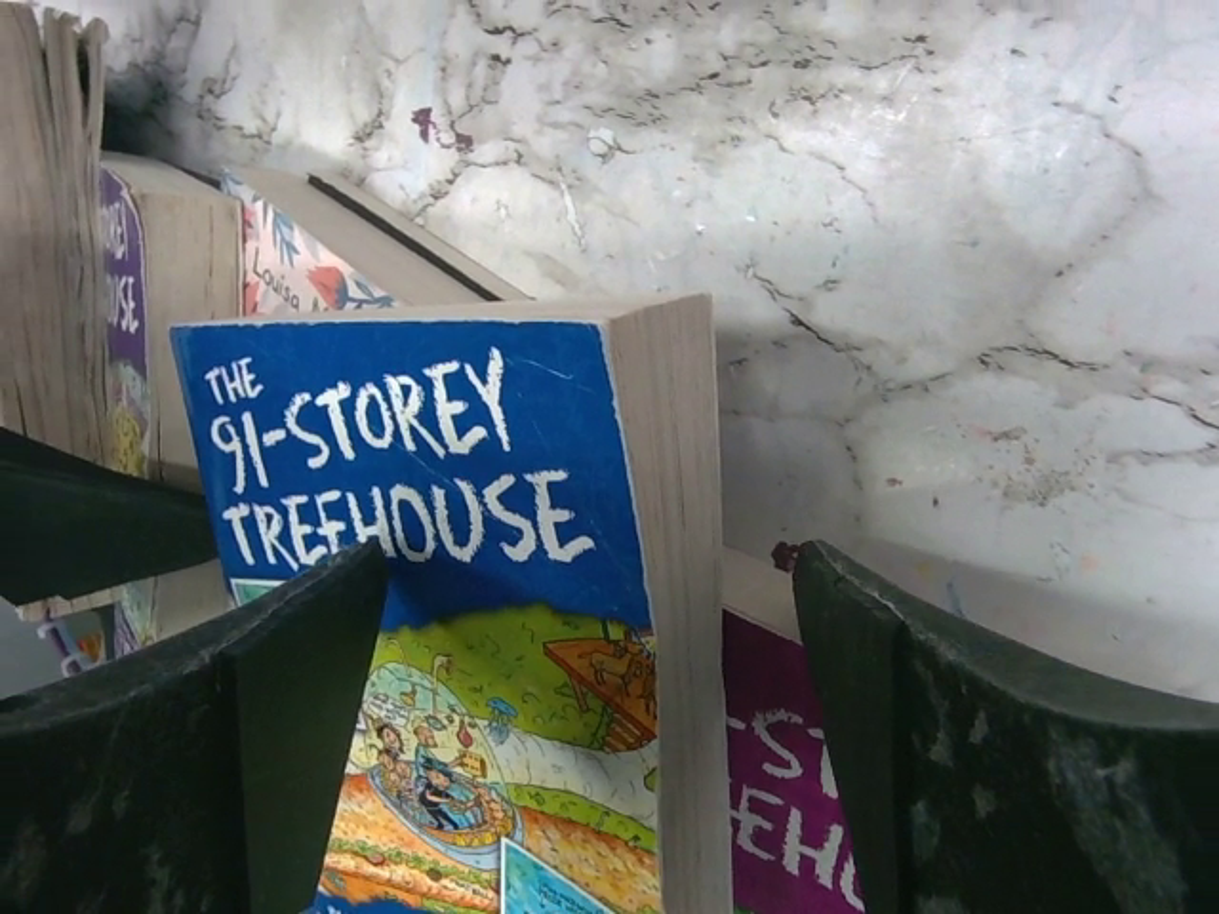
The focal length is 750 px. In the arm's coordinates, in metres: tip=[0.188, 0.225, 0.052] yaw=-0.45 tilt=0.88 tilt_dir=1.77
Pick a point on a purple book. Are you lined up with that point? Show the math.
Purple book: at (793, 865)
Where the gripper would land if lowered straight down: (586, 560)
Gap right in the image: about 0.038 m
Gap up in the image: about -0.065 m
Image right, in the arm's axes = (cos(yaw), sin(yaw)) = (cos(-0.45), sin(-0.45)) = (0.900, -0.435)
Image up, in the arm's axes = (-sin(yaw), cos(yaw)) = (0.435, 0.900)
Move = gap right * image right + gap up * image up = 0.038 * (0.900, -0.435) + (-0.065) * (0.435, 0.900) = (0.006, -0.075) m
Target = tip + move = (0.188, 0.225) + (0.006, -0.075) = (0.194, 0.150) m
Length of the move = sqrt(0.006^2 + (-0.075)^2) = 0.075 m
Lined up (within 0.02 m)? 0.075 >= 0.02, so no
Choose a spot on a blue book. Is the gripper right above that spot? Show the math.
Blue book: at (522, 452)
Where the gripper would land if lowered straight down: (586, 560)
Gap right in the image: about 0.004 m
Gap up in the image: about 0.025 m
Image right, in the arm's axes = (cos(yaw), sin(yaw)) = (cos(-0.45), sin(-0.45)) = (0.900, -0.435)
Image up, in the arm's axes = (-sin(yaw), cos(yaw)) = (0.435, 0.900)
Move = gap right * image right + gap up * image up = 0.004 * (0.900, -0.435) + 0.025 * (0.435, 0.900) = (0.014, 0.021) m
Target = tip + move = (0.188, 0.225) + (0.014, 0.021) = (0.202, 0.246) m
Length of the move = sqrt(0.014^2 + 0.021^2) = 0.025 m
Lined up (within 0.02 m)? 0.025 >= 0.02, so no
